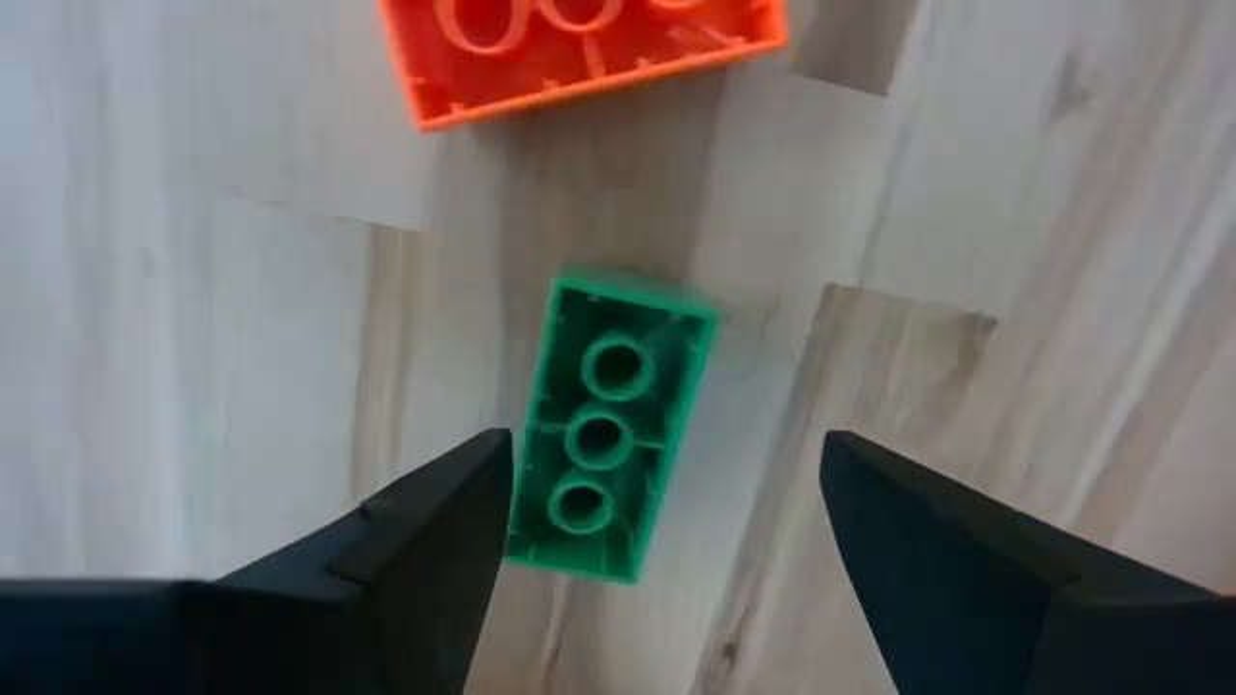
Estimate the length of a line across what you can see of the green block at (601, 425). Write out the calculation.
Actual span: about 3.1 cm
Opposite edges: (530, 408), (678, 445)
Apparent span = sqrt((678 - 530)^2 + (445 - 408)^2) = 153 px
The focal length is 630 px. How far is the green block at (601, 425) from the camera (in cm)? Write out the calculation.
Depth = focal length * actual span / apparent span = 630 * 3.1 / 153 = 12.8 cm
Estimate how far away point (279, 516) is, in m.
0.154
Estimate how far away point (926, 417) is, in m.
0.155
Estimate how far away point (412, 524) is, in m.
0.069
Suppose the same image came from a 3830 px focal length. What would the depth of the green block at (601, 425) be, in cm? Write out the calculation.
Depth = focal length * actual span / apparent span = 3830 * 3.1 / 153 = 77.6 cm
